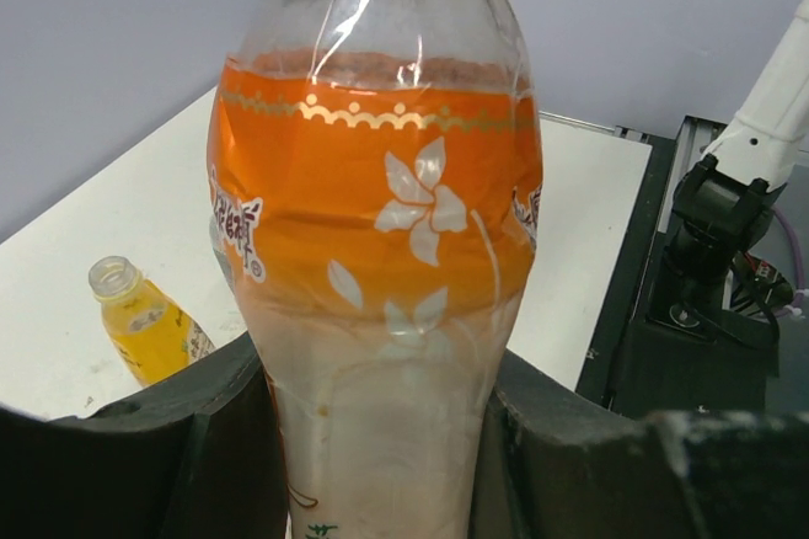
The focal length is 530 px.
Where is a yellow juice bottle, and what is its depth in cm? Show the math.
Pixel: (161, 341)
Opposite edges: (110, 336), (168, 298)
Span in the image = √((168 − 110)² + (336 − 298)²) = 69 px
Actual span ≈ 4.6 cm
Distance from the camera = focal length × actual span / span in the image = 530 × 4.6 / 69 = 35.3 cm
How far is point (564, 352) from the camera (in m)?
0.54
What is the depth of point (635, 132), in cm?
81.5
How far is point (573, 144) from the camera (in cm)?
77.8
